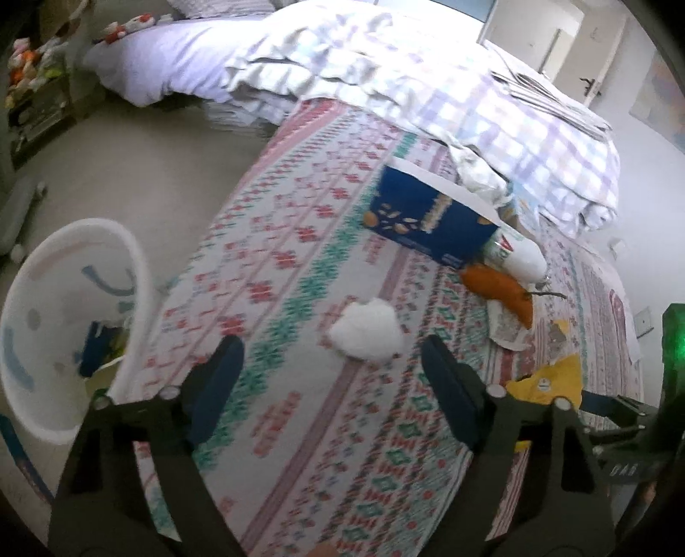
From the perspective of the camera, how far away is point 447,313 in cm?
17.5

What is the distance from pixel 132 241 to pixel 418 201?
0.206 meters

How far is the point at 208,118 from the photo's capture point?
2.329 ft

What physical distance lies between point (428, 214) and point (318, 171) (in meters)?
0.110

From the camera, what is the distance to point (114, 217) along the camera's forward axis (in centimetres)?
49.2

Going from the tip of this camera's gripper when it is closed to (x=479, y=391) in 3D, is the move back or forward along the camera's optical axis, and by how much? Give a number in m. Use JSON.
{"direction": "back", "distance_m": 0.061}

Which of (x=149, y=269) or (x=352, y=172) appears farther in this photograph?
(x=352, y=172)

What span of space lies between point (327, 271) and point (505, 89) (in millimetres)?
333

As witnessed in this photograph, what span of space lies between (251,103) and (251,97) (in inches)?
0.91

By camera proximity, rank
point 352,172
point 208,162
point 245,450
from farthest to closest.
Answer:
point 208,162 → point 352,172 → point 245,450

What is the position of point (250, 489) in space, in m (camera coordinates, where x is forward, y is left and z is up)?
(0.090, 0.040, -0.107)

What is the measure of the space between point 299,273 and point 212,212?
50.0 centimetres

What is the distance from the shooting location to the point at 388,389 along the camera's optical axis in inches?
5.37

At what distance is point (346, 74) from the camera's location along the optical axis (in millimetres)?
282

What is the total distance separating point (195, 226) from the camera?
0.538 meters

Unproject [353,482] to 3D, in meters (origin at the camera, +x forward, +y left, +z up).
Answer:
(0.103, -0.011, -0.110)

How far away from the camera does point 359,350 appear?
136mm

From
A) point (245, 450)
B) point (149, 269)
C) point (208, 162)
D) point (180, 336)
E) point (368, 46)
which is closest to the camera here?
point (245, 450)

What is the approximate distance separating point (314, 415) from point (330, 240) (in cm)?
11.6

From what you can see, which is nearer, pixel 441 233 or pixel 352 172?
pixel 441 233

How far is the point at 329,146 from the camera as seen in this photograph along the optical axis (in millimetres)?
256

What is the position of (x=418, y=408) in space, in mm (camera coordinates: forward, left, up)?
(133, -51, -81)

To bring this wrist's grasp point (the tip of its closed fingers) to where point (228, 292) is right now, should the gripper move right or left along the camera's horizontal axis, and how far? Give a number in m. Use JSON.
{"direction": "left", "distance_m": 0.061}

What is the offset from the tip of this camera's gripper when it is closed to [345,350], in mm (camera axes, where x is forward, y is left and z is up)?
(8, -7, -9)

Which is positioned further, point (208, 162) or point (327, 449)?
point (208, 162)

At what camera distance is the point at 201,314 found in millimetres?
135

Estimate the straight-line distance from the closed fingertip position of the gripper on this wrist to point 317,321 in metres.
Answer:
0.023
